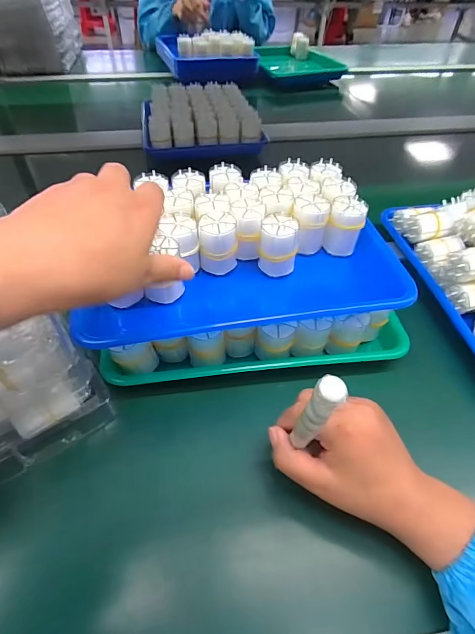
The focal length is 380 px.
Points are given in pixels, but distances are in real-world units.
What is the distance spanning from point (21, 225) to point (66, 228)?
0.068 feet

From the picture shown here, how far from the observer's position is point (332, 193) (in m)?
0.428

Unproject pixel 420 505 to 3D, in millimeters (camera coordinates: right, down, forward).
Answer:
(132, 136, 272)

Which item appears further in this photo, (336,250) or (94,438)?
(336,250)

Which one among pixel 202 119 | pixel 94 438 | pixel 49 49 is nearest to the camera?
pixel 94 438

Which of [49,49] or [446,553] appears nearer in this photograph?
[446,553]

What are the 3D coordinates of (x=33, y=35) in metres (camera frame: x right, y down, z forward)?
(-0.585, -0.807, 1.079)

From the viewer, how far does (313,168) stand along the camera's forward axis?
18.35 inches

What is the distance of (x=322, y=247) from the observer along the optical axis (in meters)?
0.445

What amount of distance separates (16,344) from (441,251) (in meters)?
0.505

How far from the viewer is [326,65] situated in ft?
4.169

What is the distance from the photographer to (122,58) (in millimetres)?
1474

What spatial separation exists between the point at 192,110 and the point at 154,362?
599mm

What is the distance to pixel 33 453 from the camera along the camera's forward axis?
0.343 meters

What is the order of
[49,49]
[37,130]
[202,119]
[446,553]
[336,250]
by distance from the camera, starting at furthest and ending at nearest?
[37,130]
[49,49]
[202,119]
[336,250]
[446,553]

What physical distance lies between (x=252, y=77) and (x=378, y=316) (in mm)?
1006

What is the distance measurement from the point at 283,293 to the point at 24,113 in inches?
47.67

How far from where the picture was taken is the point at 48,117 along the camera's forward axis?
1.239m

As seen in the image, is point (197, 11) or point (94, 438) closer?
point (94, 438)

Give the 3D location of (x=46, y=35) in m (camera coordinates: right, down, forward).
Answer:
(-0.552, -0.813, 1.089)

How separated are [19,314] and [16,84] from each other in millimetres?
1308

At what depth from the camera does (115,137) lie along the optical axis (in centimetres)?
155.6

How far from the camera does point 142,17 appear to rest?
1.378 metres
